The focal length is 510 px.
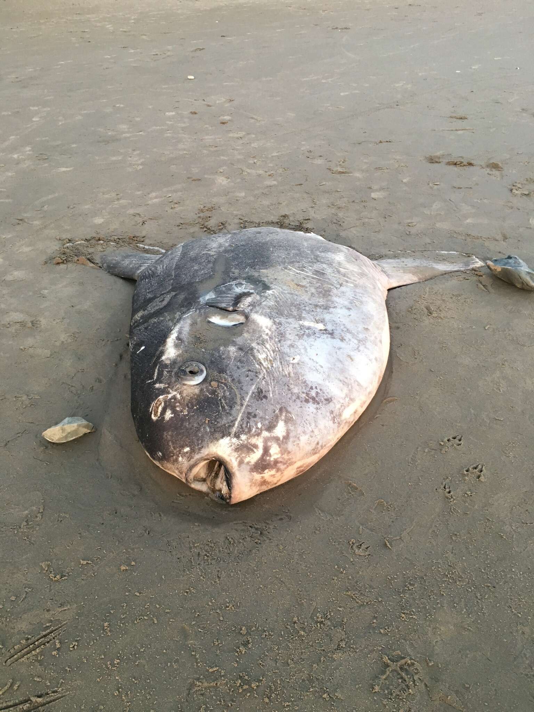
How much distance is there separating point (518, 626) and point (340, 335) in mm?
1547

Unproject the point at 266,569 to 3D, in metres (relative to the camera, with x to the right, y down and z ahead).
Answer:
(0.00, 0.98, 2.36)

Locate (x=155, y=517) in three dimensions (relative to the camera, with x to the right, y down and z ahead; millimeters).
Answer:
(-562, 813, 2588)

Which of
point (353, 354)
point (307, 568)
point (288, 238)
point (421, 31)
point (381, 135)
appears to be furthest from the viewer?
point (421, 31)

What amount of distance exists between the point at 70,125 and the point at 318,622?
22.7 feet

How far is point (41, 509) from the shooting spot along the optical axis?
8.64 feet

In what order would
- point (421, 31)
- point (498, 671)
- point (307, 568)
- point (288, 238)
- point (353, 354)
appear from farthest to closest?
1. point (421, 31)
2. point (288, 238)
3. point (353, 354)
4. point (307, 568)
5. point (498, 671)

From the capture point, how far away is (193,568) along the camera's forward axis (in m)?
2.37

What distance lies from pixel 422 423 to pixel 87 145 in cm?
549

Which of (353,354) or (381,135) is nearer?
(353,354)

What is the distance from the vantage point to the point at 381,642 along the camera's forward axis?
81.9 inches

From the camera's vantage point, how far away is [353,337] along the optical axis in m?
2.87

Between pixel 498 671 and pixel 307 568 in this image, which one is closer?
pixel 498 671

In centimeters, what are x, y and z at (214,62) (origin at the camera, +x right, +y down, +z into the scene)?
(-91, -508, 889)

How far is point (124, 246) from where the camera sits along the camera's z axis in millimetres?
4703

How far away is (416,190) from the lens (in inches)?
208

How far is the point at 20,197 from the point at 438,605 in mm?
5352

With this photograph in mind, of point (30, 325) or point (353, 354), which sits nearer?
point (353, 354)

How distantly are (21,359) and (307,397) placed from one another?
212 centimetres

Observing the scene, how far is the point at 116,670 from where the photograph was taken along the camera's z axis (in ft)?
6.64

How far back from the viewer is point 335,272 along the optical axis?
3268 millimetres

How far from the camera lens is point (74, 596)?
7.46 ft

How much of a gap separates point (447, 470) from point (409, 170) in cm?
392
